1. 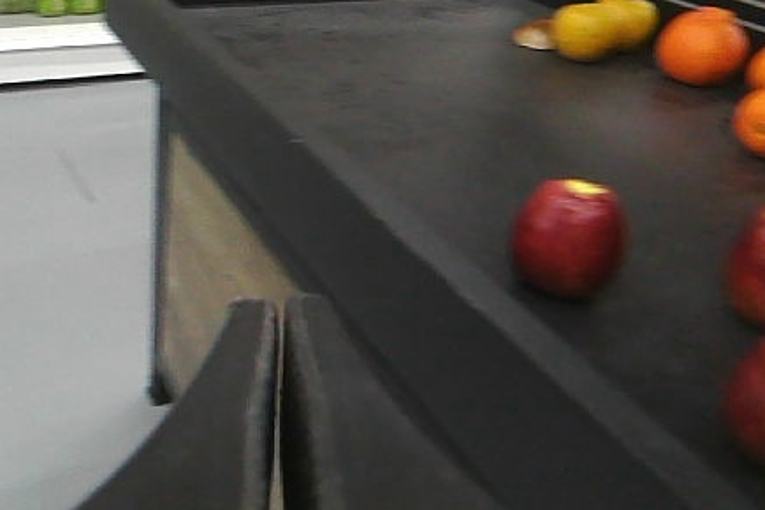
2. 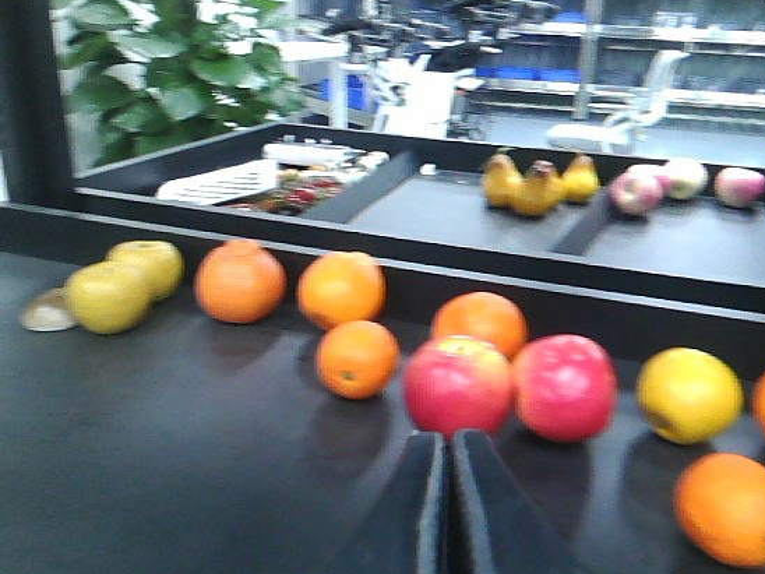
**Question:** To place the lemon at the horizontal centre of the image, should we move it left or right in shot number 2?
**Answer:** Left.

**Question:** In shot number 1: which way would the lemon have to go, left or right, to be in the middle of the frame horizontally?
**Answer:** Left.

